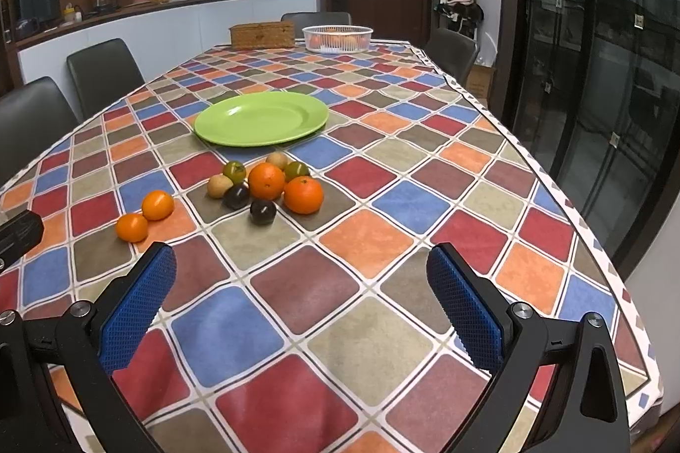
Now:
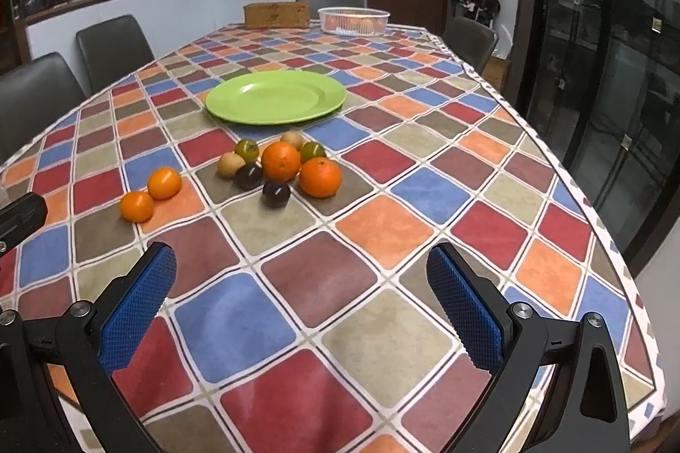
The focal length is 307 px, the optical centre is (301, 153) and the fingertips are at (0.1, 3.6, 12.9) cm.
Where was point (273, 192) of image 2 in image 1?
[259, 211]
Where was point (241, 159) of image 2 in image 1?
[229, 181]
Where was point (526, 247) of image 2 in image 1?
[506, 250]
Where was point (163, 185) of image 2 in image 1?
[156, 207]
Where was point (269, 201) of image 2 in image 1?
[256, 220]
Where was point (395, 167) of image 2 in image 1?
[377, 182]
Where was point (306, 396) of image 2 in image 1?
[294, 398]
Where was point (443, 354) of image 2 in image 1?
[424, 355]
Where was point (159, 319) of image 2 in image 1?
[156, 331]
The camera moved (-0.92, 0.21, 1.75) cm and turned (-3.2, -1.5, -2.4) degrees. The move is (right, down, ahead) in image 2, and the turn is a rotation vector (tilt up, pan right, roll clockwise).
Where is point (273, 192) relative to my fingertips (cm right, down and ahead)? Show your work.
In image 1: (259, 211)
Lens distortion: small
Corrected for the turn = (259, 211) rotated by (3.2, 1.5, 2.4) degrees = (265, 192)
Shift in x = 265 - 273 = -8 px, too small to triangulate
Depth ≈ 27.3 cm
Right of the camera = (x - centre x) · depth / focal length = (273 - 301) · 27.3 / 307 = -2.5 cm
Down from the camera = (y - centre y) · depth / focal length = (192 - 153) · 27.3 / 307 = 3.5 cm
Offset = (right, down, depth) - fingertips = (-2.5, 3.5, 27.3) - (0.1, 3.6, 12.9) = (-2.6, -0.1, 14.4) cm
Would the fingertips close on that exact spot? no
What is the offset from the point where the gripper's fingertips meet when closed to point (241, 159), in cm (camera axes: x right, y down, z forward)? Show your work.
In image 1: (229, 181)
Lens distortion: small
Corrected for the turn = (229, 181) rotated by (3.2, 1.5, 2.4) degrees = (237, 161)
Shift in x = 237 - 241 = -4 px, too small to triangulate
Depth ≈ 31.9 cm
Right of the camera = (x - centre x) · depth / focal length = (241 - 301) · 31.9 / 307 = -6.2 cm
Down from the camera = (y - centre y) · depth / focal length = (159 - 153) · 31.9 / 307 = 0.6 cm
Offset = (right, down, depth) - fingertips = (-6.2, 0.6, 31.9) - (0.1, 3.6, 12.9) = (-6.3, -3.0, 19.0) cm
Would the fingertips close on that exact spot? no
